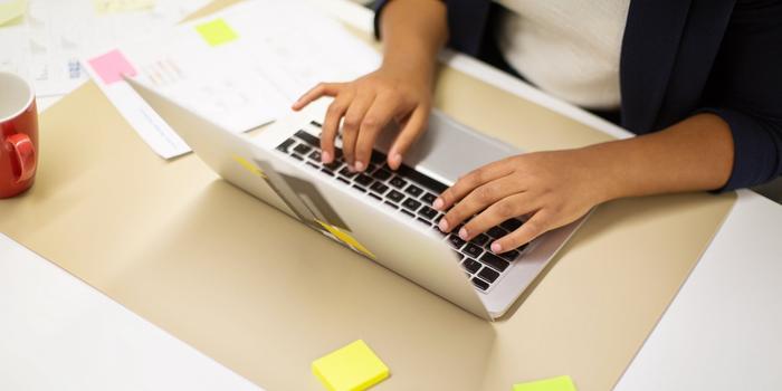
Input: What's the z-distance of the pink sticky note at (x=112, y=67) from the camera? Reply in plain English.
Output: Close to 1.5 m.
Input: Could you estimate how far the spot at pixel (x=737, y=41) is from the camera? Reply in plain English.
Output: Somewhere near 1.4 m.
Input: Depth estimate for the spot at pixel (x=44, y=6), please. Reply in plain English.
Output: 1.6 m from the camera.
